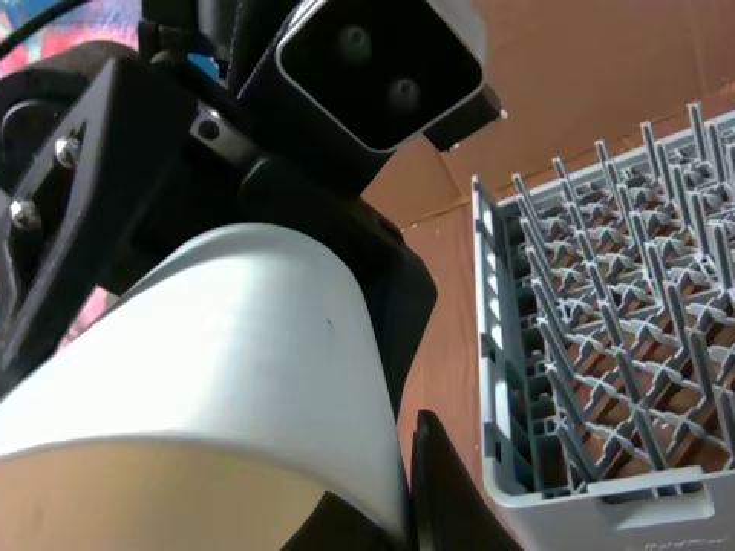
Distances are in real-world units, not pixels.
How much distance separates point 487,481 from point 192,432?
0.327 meters

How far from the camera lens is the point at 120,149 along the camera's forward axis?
0.351 ft

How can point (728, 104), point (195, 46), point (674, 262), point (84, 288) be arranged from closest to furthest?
point (84, 288), point (195, 46), point (674, 262), point (728, 104)

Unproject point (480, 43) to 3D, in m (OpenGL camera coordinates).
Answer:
(0.030, 0.061, -0.129)

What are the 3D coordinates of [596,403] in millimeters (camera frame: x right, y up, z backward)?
(206, -115, -436)

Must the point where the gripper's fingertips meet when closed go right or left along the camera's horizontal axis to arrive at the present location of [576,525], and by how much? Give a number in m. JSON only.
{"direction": "right", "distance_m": 0.135}

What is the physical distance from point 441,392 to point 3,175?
0.457 m

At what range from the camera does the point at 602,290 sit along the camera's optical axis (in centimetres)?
51.0

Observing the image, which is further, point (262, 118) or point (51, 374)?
point (262, 118)

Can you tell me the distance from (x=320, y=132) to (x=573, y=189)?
0.613 meters

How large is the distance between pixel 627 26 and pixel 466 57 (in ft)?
2.219

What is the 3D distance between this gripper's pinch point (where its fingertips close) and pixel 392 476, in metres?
0.024

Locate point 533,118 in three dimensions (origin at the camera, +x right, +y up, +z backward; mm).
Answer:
(253, 239, -741)

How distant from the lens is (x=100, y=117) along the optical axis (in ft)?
0.360

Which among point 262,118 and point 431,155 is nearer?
point 262,118

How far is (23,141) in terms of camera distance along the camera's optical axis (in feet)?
0.632

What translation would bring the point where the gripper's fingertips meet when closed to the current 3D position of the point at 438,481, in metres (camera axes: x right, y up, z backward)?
(0.005, 0.006, 0.027)

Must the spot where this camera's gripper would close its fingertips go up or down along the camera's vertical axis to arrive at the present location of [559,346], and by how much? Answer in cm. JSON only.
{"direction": "down", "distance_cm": 3.2}

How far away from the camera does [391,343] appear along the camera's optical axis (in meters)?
0.145

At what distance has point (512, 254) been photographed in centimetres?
64.0

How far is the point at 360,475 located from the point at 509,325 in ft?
1.543

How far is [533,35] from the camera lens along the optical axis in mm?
670

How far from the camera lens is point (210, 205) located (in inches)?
5.97

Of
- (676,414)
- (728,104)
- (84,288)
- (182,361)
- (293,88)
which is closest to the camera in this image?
(182,361)

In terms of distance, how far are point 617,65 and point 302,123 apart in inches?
27.45

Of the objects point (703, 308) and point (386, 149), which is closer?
point (386, 149)

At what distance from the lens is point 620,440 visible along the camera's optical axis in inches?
15.67
